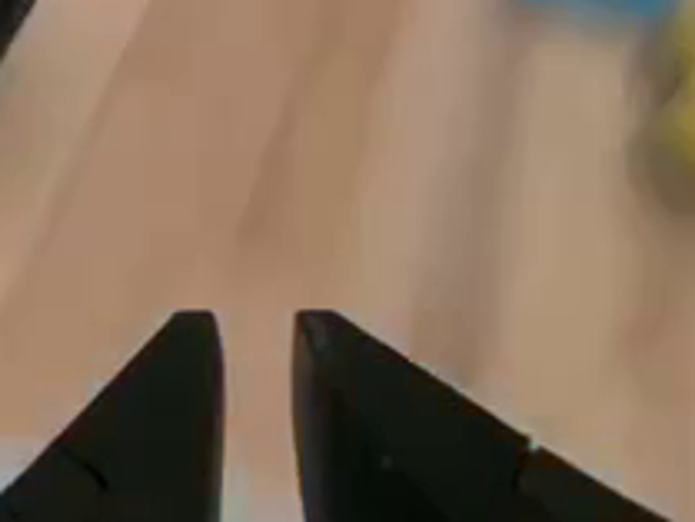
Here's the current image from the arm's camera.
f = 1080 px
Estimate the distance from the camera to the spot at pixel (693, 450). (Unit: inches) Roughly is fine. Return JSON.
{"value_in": 12}
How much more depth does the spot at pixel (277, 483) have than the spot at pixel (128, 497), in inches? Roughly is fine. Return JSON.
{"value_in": 9}
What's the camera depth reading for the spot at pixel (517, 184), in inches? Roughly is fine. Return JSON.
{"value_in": 14}
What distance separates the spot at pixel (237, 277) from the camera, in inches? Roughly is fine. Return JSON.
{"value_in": 13}
